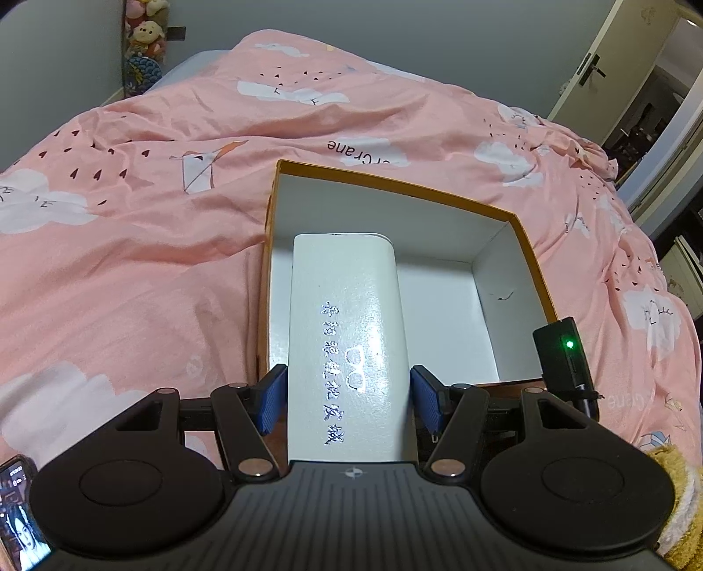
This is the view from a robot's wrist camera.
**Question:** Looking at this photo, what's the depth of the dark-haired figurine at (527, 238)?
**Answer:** Not in the image.

**Question:** At which pixel can you see a white case, and how far away, in centimetres?
**Answer:** (347, 334), 12.8 cm

**Question:** Find the bed and give the pixel.
**Answer:** (131, 245)

**Question:** So how far away from us is the open box at (533, 258) in this picture?
**Answer:** 32.8 cm.

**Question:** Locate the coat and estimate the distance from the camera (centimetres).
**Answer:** Not found.

